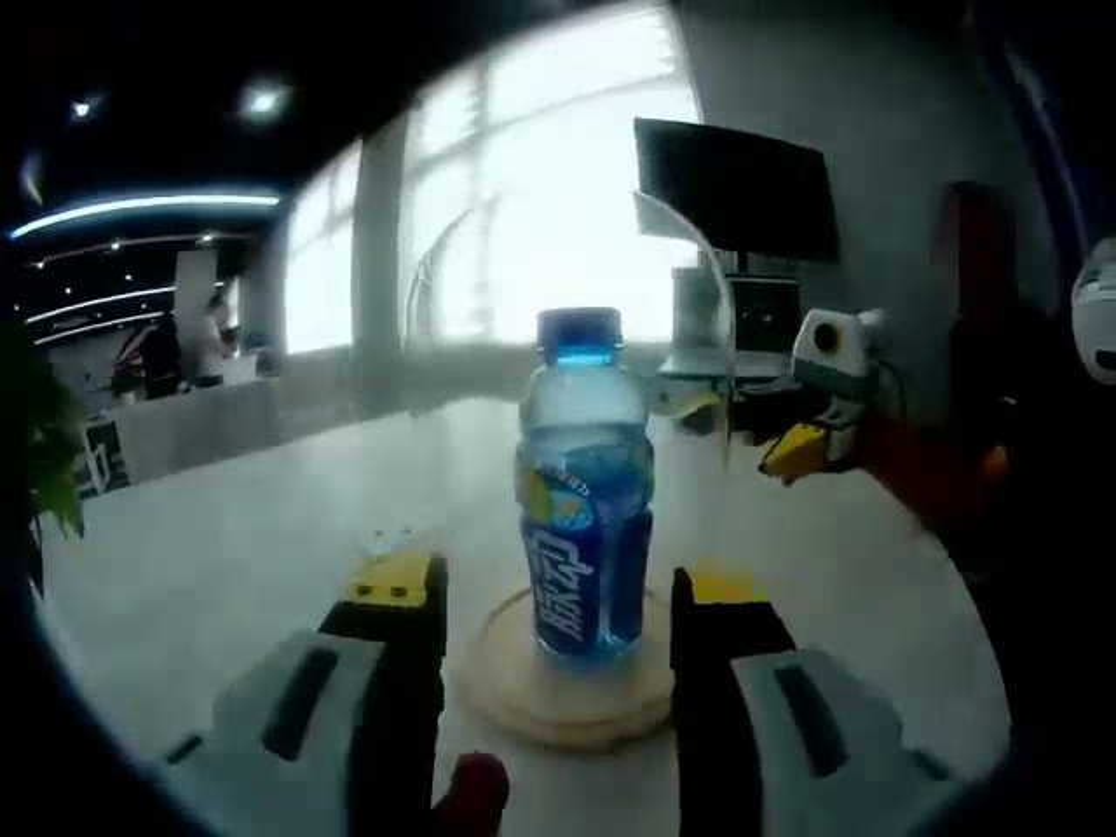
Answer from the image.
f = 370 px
Width-wise, the bottle near [588, 497] comes in at 2.5 in.
Seen from the camera, the bottle near [588, 497] lies at a depth of 6.1 in.
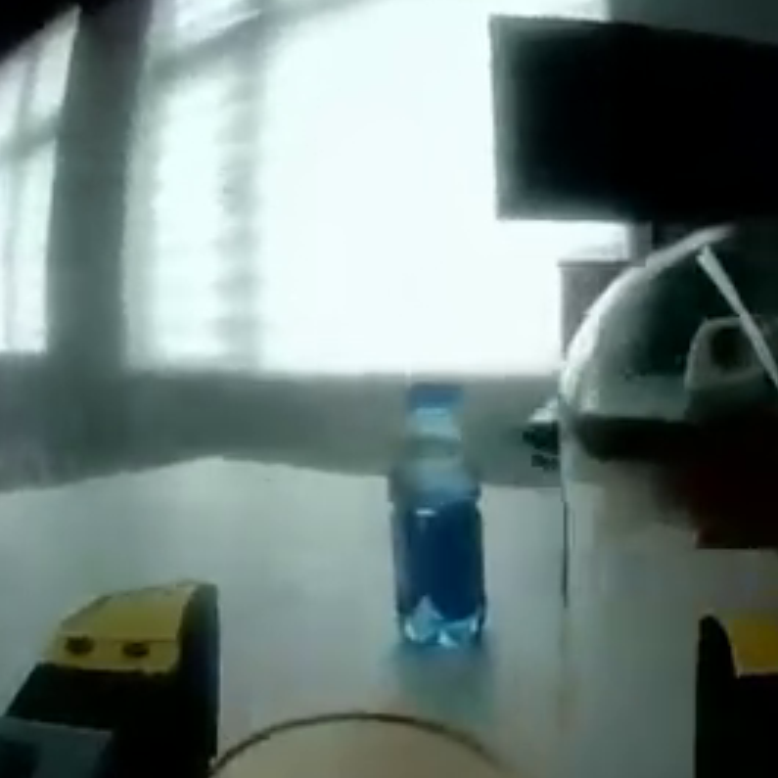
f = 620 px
Width-wise, the blue Mizone bottle near [438, 526] comes in at 2.6 in.
Seen from the camera, the blue Mizone bottle near [438, 526] lies at a depth of 17.4 in.
